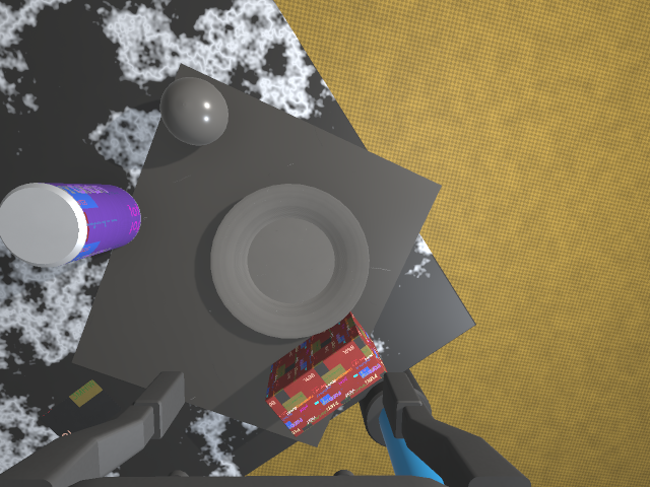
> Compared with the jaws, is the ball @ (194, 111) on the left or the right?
left
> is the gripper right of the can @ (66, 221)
yes
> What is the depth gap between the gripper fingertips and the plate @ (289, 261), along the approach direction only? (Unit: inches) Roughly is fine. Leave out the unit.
12
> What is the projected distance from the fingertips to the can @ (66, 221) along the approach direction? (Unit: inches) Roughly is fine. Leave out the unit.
7
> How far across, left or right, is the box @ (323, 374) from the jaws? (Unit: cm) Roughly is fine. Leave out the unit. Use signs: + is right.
2
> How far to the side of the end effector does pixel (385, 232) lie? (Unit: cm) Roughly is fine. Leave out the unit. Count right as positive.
10
